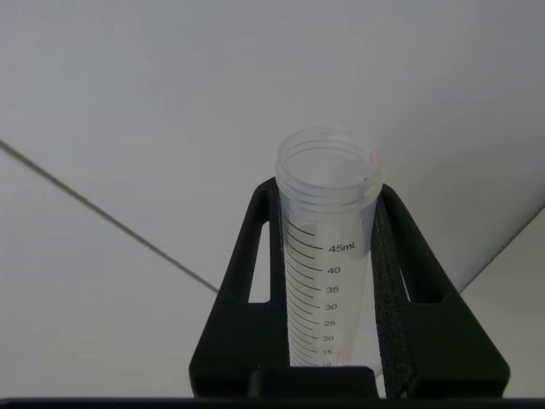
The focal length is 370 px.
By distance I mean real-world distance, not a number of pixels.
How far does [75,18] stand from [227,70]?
0.353ft

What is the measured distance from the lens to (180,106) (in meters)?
0.287

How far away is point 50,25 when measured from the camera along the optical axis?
0.256 meters

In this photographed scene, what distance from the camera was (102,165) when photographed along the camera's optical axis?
289mm

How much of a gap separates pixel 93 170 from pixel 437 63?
0.302 meters

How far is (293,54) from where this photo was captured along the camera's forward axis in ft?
0.962

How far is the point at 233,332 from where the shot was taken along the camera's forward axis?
0.073 metres

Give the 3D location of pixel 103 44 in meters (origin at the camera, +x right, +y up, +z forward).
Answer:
(-0.120, 0.115, 0.266)

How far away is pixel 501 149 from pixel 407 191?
0.353 feet

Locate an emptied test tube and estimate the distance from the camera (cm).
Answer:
(327,227), 11.1 cm

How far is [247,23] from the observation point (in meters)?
0.283

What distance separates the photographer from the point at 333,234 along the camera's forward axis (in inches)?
4.42

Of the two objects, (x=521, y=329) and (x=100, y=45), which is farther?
(x=521, y=329)

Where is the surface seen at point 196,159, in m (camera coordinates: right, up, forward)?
(-0.061, 0.036, 0.299)

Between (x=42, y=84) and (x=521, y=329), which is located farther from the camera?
(x=521, y=329)

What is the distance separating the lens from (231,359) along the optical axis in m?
0.068

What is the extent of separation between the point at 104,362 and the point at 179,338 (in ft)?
0.222
